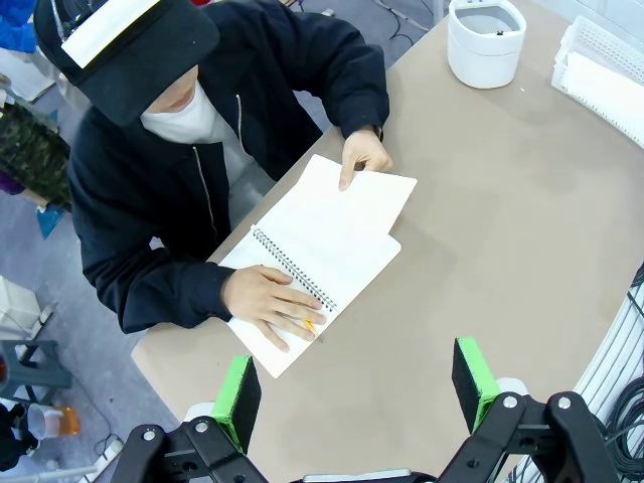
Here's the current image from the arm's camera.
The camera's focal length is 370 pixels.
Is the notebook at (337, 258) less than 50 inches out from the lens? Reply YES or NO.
YES
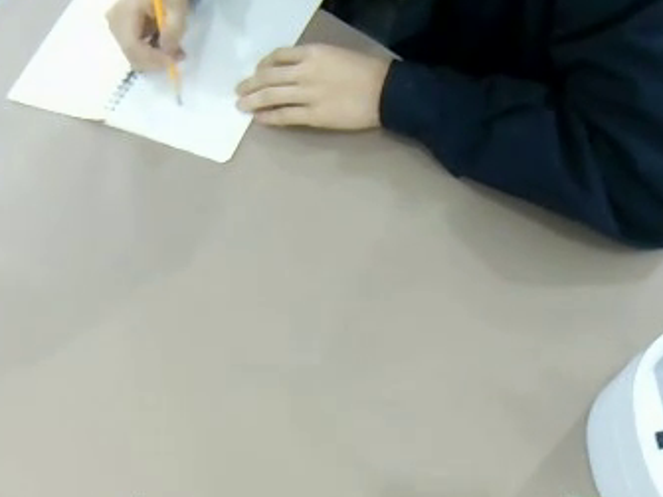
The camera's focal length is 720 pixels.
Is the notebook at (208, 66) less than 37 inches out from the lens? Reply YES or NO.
YES
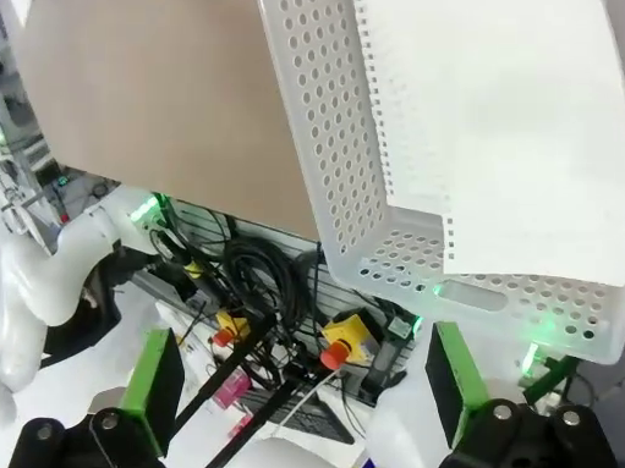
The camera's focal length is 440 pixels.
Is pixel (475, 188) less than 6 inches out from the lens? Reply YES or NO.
NO
